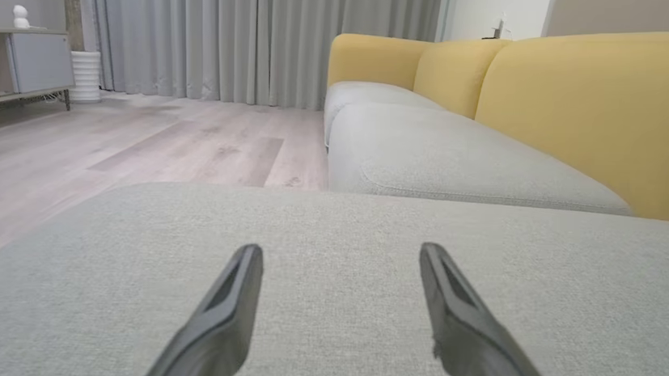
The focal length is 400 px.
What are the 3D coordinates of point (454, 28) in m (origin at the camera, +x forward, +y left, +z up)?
(3.130, -0.921, 1.221)

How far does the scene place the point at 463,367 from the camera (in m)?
0.076

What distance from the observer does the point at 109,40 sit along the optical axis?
3.612 meters

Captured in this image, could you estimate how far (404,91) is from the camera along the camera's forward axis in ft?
7.600

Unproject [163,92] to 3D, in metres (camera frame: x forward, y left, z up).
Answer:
(3.770, 1.585, 0.883)

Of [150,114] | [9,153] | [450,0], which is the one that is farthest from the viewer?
[450,0]

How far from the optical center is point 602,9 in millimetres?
1467

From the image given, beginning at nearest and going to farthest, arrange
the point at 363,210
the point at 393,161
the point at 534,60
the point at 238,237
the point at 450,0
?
1. the point at 238,237
2. the point at 363,210
3. the point at 393,161
4. the point at 534,60
5. the point at 450,0

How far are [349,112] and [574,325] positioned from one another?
127.7 cm

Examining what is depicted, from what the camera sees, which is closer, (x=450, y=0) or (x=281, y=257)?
(x=281, y=257)

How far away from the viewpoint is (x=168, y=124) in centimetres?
260.4

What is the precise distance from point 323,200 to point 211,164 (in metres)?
1.507

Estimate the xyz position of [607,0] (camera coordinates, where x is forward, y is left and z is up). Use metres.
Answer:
(1.441, -0.987, 0.678)

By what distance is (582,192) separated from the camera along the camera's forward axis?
0.741 meters

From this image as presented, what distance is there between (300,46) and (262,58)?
36.3 cm

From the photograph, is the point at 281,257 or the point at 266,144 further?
the point at 266,144

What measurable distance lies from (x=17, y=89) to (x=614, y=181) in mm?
2799

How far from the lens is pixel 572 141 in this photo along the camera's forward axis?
3.388 feet

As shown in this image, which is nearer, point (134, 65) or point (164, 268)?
point (164, 268)

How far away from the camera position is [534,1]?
1939 millimetres

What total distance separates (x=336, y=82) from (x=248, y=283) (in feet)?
9.796

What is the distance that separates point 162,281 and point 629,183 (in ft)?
3.013

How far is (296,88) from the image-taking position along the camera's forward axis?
3.804m
